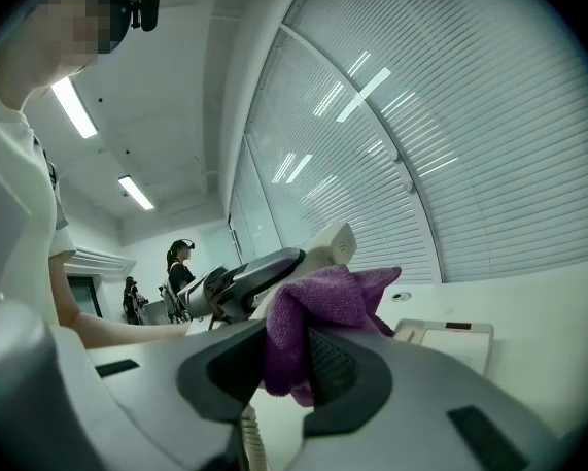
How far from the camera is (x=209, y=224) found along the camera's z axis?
432.1 centimetres

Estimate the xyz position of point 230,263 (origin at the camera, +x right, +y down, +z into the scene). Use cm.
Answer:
(-191.6, 83.8, 440.8)

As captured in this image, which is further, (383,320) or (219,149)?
(219,149)

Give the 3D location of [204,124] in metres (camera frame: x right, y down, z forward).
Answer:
(-1.596, -2.041, 2.223)

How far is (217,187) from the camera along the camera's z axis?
4509 millimetres

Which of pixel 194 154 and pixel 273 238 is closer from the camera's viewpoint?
pixel 273 238

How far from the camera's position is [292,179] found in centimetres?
100.5

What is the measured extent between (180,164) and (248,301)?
13.316 feet

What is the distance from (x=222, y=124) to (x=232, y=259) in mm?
3554

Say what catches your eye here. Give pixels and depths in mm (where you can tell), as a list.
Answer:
- handset (337, 243): 183 mm
- coiled cord (252, 448)
- cloth (318, 303): 86 mm

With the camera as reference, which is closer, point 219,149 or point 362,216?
point 362,216

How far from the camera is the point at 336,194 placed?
0.73 m

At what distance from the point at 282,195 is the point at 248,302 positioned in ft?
3.59

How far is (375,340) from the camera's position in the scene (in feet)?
0.23

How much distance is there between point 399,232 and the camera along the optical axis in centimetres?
50.5

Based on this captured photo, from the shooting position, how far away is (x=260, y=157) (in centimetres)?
136.4

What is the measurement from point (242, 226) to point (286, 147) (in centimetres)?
207.1

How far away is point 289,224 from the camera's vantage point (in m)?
1.20
